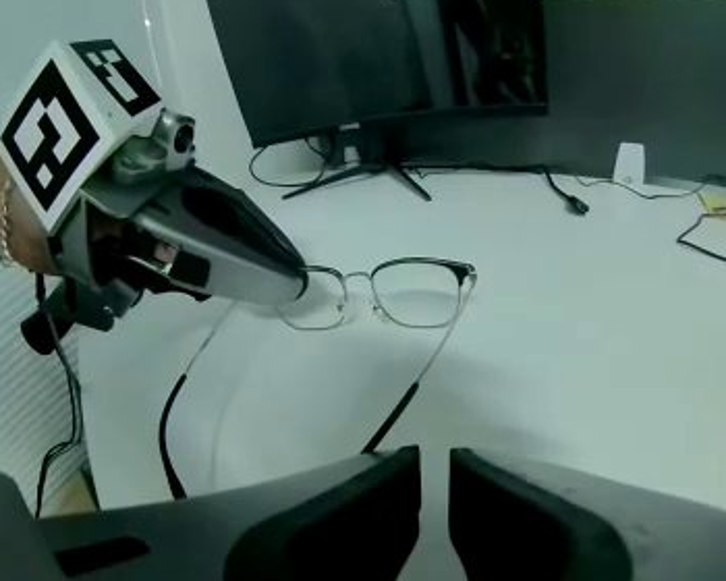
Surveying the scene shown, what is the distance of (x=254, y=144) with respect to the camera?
0.707 m

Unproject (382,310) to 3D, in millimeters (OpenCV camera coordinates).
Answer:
(15, 15, 239)

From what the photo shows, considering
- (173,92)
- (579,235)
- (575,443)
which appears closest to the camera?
(575,443)

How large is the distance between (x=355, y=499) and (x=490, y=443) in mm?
81

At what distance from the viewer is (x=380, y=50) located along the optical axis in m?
0.393

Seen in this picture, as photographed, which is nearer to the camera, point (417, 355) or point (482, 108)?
point (417, 355)

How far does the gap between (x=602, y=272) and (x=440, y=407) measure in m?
0.172

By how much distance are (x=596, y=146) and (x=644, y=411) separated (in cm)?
40.8

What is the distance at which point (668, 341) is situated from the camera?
131 millimetres

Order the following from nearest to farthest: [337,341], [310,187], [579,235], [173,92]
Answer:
[337,341], [579,235], [310,187], [173,92]

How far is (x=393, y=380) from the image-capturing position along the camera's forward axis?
0.179 meters

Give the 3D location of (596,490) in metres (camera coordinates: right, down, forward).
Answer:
(0.057, 0.052, 0.057)

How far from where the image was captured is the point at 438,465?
0.128m

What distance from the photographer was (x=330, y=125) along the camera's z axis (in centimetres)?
53.6

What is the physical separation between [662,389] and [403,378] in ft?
0.474

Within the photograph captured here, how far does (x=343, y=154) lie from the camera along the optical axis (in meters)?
0.713

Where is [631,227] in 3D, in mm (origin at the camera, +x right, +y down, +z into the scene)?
(269, -67, 243)

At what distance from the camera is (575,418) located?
121mm

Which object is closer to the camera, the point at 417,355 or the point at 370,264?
the point at 417,355

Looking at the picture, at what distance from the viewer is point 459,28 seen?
12.17 inches

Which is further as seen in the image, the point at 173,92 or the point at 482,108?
the point at 173,92

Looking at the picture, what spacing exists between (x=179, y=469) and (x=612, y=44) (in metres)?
0.592

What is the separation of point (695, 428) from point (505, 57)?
41.0 centimetres
